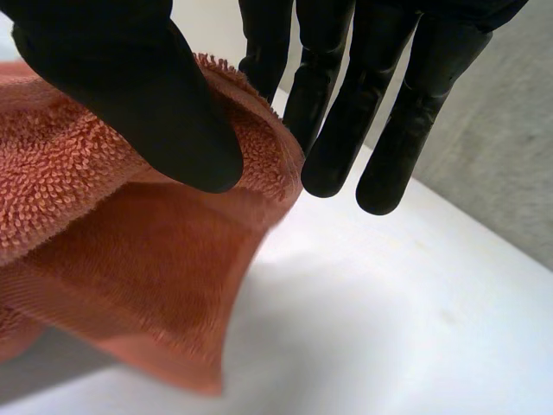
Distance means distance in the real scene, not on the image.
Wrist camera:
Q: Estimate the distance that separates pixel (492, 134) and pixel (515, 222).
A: roughly 14.9 cm
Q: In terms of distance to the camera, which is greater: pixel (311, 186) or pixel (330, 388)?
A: pixel (330, 388)
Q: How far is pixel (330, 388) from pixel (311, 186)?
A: roughly 13.4 cm
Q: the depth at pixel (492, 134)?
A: roughly 56.1 cm
